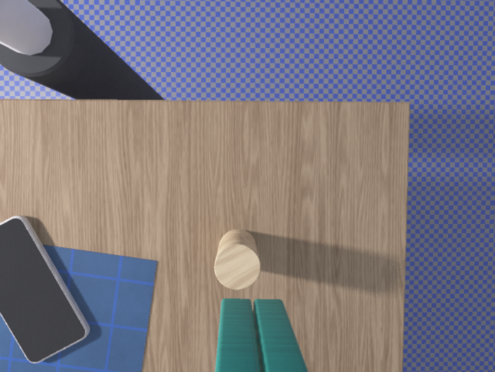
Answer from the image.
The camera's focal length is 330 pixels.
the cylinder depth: 29.9 cm.
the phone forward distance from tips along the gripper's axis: 21.8 cm.
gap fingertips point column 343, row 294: 26.7 cm.
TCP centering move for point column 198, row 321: 4.9 cm left, then 11.4 cm down.
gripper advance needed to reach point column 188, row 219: 22.7 cm.
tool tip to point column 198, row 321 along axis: 22.5 cm.
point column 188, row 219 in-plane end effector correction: 5.9 cm left, then 0.3 cm up.
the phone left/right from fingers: 22.5 cm left.
